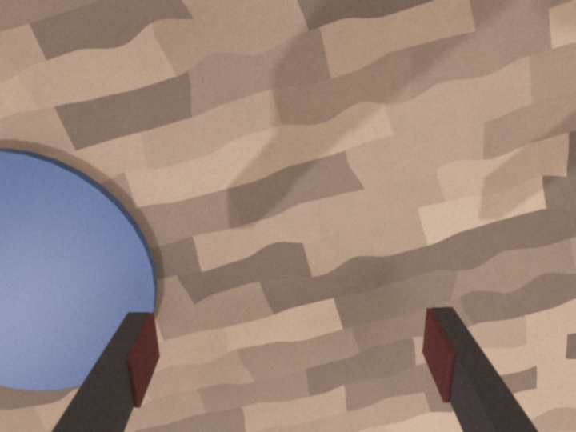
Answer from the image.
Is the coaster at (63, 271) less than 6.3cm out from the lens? No.
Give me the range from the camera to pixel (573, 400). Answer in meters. 0.182m.
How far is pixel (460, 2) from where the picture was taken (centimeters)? 13.0cm.
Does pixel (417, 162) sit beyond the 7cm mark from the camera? Yes.
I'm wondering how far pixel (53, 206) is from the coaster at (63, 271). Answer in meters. 0.022m.
